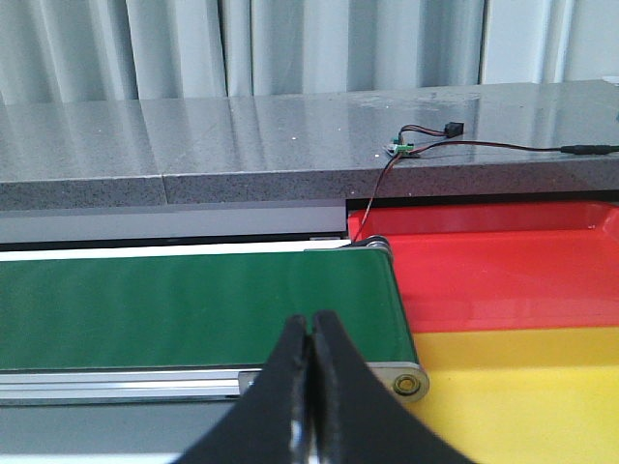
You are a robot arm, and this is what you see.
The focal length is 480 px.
If you stood beside the camera facing the same way as the lens, which side is the red tray at x=503, y=267 on, left or right?
A. right
B. left
A. right

If the robot turns its camera a little to the left, does the red tray at x=503, y=267 move toward the middle of the view?
A. no
B. yes
A. no

